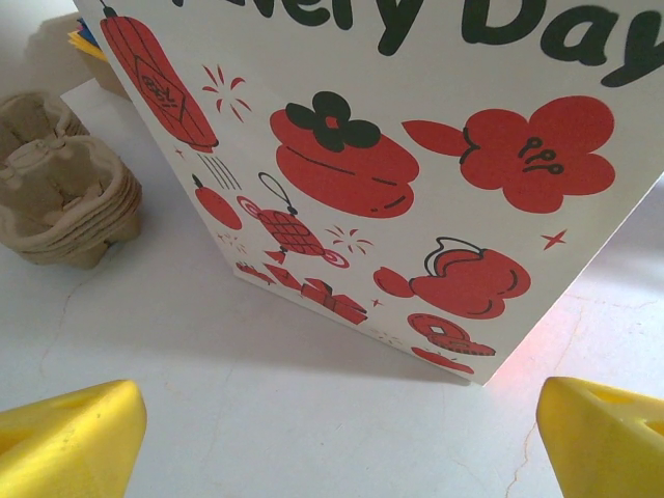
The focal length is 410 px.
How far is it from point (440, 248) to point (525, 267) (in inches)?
1.32

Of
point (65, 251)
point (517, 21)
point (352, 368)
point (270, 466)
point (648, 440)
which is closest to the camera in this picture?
point (648, 440)

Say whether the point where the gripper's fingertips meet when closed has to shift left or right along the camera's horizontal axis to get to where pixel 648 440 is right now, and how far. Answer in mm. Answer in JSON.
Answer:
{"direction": "right", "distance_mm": 48}

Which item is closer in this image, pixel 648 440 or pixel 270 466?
pixel 648 440

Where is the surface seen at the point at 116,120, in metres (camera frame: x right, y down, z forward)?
(-0.254, -0.150, 0.476)

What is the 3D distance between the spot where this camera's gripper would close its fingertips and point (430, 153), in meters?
0.081

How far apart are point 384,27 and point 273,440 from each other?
0.824 ft

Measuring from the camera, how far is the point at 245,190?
207 millimetres

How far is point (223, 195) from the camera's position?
22.3cm

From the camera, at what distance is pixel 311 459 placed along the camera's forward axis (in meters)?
0.259

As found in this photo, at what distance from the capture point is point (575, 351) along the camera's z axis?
0.280 metres

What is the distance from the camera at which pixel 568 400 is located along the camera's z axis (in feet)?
0.269

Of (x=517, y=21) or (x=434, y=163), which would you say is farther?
(x=434, y=163)

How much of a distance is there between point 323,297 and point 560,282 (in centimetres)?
15.8

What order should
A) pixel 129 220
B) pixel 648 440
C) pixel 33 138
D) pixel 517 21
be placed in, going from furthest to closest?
1. pixel 33 138
2. pixel 129 220
3. pixel 517 21
4. pixel 648 440

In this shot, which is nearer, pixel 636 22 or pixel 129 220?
pixel 636 22

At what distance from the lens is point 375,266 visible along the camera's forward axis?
0.684ft

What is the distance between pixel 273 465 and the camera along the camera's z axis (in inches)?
10.20

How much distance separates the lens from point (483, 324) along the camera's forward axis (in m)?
0.205

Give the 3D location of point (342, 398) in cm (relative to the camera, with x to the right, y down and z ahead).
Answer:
(0.7, 10.3, 27.8)

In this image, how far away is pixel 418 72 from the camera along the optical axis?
4.32 inches

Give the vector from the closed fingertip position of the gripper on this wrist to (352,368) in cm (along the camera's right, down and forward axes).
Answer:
(1.2, 5.0, 19.5)

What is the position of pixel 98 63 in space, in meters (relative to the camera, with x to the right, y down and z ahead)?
(-0.273, -0.215, 0.470)

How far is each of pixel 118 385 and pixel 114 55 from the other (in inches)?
5.61

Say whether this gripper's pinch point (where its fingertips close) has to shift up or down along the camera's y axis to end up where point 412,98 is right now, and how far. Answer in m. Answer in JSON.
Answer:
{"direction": "up", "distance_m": 0.078}

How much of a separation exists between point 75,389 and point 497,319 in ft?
0.980

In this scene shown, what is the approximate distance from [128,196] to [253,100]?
227 millimetres
